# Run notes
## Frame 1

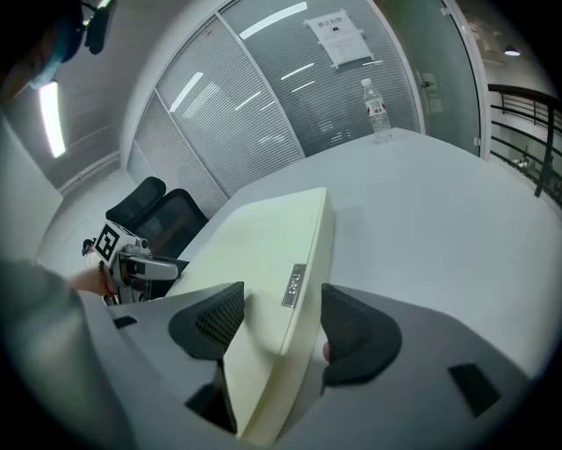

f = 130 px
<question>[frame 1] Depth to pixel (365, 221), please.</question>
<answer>18.6 centimeters from the camera.</answer>
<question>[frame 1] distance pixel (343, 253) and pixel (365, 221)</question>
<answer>Straight line: 6.6 centimeters.</answer>
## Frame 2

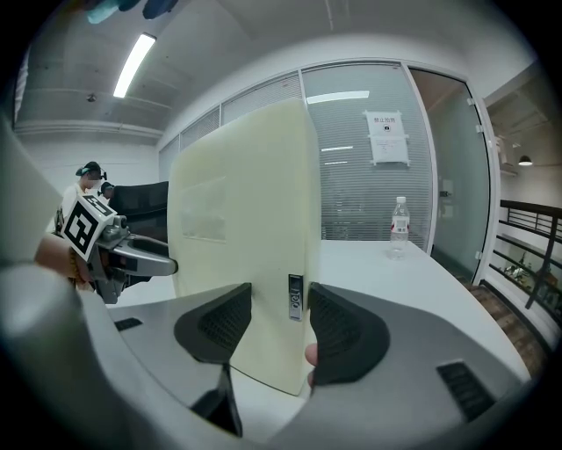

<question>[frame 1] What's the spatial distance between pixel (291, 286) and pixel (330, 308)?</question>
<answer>Around 4.0 centimeters, point to point.</answer>
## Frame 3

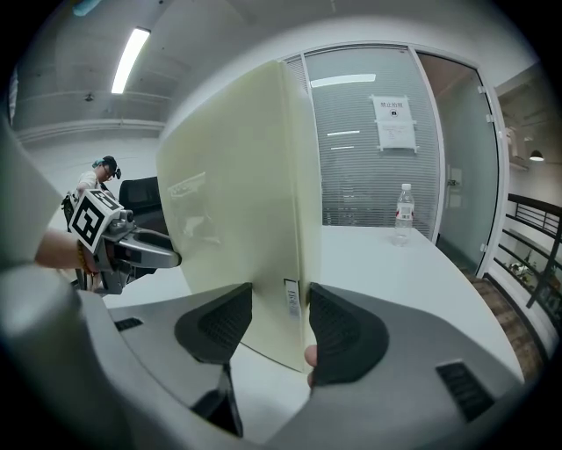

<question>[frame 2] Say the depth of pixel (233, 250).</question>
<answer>Roughly 10.8 centimeters from the viewpoint.</answer>
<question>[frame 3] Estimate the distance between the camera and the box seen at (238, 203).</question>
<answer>It's about 9.4 centimeters away.</answer>
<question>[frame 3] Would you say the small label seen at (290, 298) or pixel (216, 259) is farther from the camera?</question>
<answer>Pixel (216, 259), by depth.</answer>
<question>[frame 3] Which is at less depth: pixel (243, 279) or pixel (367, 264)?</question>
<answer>Pixel (243, 279) sits closer.</answer>
